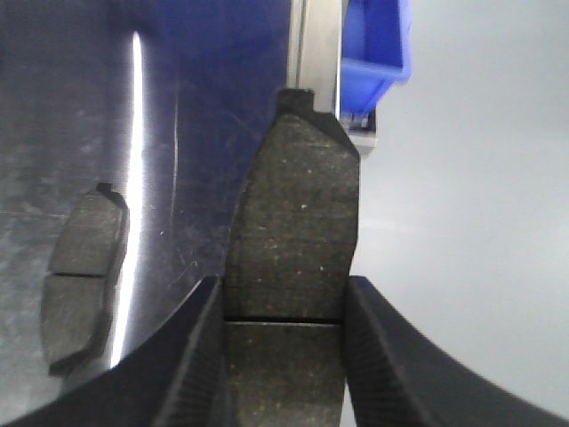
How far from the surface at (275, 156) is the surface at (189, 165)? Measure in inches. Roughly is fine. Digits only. 7
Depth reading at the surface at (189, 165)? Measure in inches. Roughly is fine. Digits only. 12
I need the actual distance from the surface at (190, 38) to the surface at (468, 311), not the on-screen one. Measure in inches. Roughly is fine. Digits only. 40
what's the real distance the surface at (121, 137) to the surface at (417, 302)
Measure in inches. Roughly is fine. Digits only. 38
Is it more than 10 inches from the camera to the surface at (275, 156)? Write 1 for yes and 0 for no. 0
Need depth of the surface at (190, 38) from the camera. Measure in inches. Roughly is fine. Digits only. 13
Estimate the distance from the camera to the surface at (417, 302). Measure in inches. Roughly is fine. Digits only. 43
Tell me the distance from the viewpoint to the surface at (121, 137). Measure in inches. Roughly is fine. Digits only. 12
